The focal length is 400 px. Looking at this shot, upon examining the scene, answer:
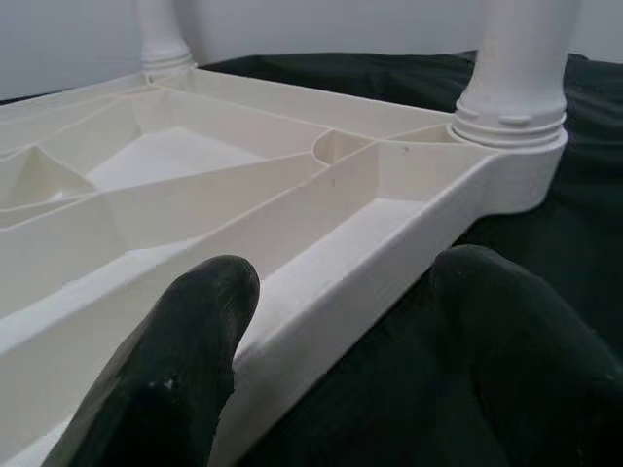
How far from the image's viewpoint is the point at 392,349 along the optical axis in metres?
0.150

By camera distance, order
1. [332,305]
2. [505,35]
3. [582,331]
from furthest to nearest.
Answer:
[505,35] > [332,305] > [582,331]

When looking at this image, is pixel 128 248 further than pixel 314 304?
Yes

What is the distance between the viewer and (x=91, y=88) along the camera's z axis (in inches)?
14.61

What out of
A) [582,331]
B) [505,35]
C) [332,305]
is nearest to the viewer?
[582,331]

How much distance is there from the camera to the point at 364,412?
0.130 metres

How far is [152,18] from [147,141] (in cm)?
11.2

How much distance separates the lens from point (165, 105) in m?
0.383

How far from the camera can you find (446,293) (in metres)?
0.094

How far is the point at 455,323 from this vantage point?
0.294 ft

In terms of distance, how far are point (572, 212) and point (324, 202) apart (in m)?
0.144

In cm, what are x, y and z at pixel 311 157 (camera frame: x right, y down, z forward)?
(0.0, -4.0, 22.0)

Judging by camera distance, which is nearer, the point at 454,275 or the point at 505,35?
the point at 454,275

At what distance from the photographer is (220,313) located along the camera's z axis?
0.075 meters

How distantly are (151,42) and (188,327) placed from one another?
0.386m

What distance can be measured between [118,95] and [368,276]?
1.119ft

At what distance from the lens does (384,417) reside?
0.418ft

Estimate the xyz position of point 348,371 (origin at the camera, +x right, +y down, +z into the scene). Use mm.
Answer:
(14, 52, 144)

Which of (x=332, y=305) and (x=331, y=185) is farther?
(x=331, y=185)

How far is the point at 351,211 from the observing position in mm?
215

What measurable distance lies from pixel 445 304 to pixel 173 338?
0.207ft

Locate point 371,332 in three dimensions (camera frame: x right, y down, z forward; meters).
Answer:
(0.024, 0.041, 0.156)

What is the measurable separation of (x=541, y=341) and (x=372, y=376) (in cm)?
8.7
